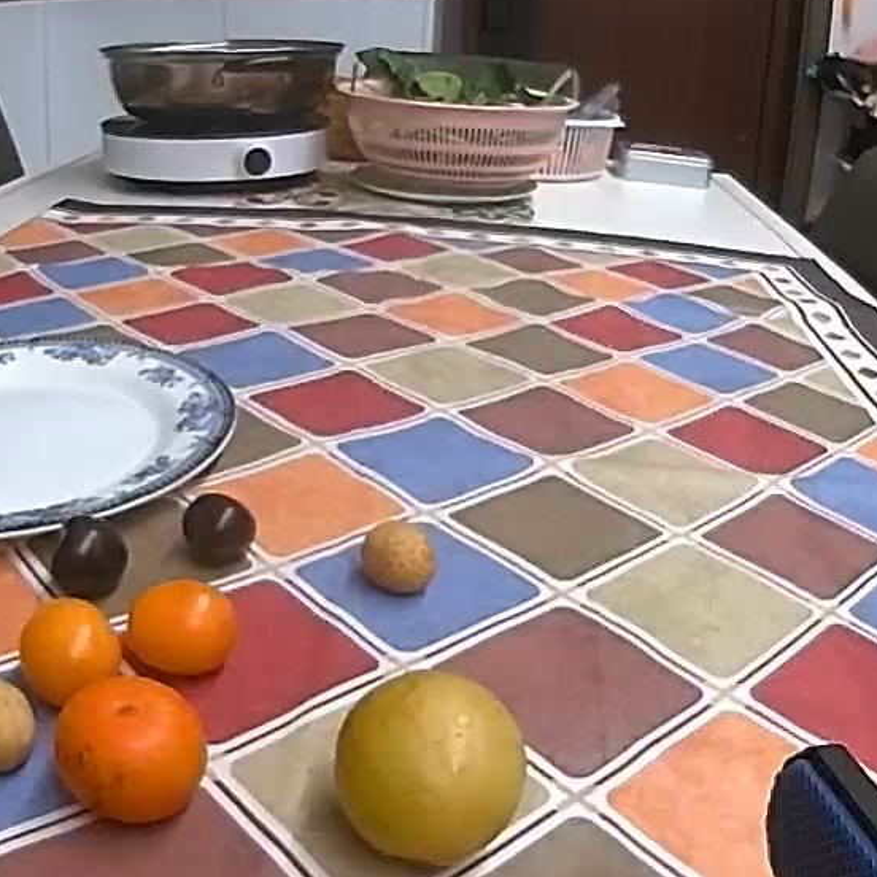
I'm about to grab the yellow-green round fruit located at 426,753. How wide is it? Report lengths in centimetres. Use a full sentence.
The width across the yellow-green round fruit located at 426,753 works out to 4.7 cm.
How much distance separates the camera from the glazed blue-and-white porcelain plate located at 11,437? Report lengths in centimetres. Use a full sentence.
The z-distance from the camera to the glazed blue-and-white porcelain plate located at 11,437 is 45.0 cm.
Where along the depth axis is the yellow-green round fruit located at 426,753, counting from the camera? Report lengths in centimetres. Use a full sentence.
Seen from the camera, the yellow-green round fruit located at 426,753 lies at a depth of 22.8 cm.
